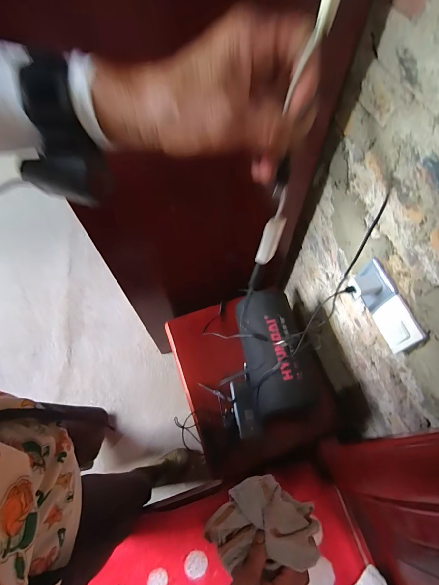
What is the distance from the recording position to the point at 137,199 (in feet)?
2.424

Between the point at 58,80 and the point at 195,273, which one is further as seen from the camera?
the point at 195,273

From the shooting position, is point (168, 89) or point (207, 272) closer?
point (168, 89)

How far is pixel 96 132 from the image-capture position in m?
0.227

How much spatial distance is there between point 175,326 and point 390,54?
0.729 meters

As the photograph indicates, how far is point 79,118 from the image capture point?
0.719ft

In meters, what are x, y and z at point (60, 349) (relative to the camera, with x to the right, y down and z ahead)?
(-0.749, 0.278, 1.365)

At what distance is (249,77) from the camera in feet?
0.637

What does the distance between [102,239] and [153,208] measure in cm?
16.0

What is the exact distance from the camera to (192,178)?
2.339ft

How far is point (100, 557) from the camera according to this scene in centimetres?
44.9

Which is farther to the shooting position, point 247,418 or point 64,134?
point 247,418

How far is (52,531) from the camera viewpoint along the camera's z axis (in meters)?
0.303

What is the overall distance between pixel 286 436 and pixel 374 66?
796 millimetres

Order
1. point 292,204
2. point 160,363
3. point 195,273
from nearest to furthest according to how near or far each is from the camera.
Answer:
1. point 292,204
2. point 195,273
3. point 160,363

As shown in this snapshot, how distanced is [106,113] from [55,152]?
0.053 meters

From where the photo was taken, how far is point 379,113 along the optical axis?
0.494 meters

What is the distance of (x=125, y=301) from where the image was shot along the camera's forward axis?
1.479 metres

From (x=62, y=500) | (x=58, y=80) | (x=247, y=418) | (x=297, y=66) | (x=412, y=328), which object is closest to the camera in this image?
(x=297, y=66)

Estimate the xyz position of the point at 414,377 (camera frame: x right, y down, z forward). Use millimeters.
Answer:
(384, 169, 528)

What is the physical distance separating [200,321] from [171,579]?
23.48 inches

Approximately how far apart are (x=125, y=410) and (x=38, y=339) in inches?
24.37

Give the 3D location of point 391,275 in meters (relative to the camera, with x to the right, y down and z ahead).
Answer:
(0.321, -0.029, 0.519)
